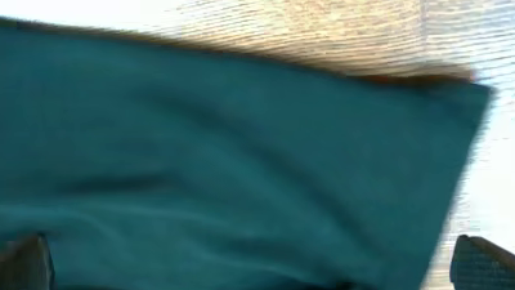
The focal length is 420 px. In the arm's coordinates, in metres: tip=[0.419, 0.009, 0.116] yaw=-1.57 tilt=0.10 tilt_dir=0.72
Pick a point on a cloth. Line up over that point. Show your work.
Cloth: at (231, 181)
Going straight down, the gripper lands at: (277, 83)
Error right in the picture ≈ -0.025 m
Error up in the picture ≈ -0.058 m
Picture right, in the arm's axes = (cos(yaw), sin(yaw)) = (cos(-1.57), sin(-1.57)) = (0.001, -1.000)
Picture up, in the arm's axes = (-sin(yaw), cos(yaw)) = (1.000, 0.001)
Move = error right * picture right + error up * picture up = -0.025 * (0.001, -1.000) + (-0.058) * (1.000, 0.001) = (-0.058, 0.025) m
New position = tip + move = (0.419, 0.009) + (-0.058, 0.025) = (0.361, 0.034) m
Distance to move = sqrt((-0.058)^2 + 0.025^2) = 0.063 m
Lined up to begin with (within 0.02 m)? 0.063 >= 0.02, so no
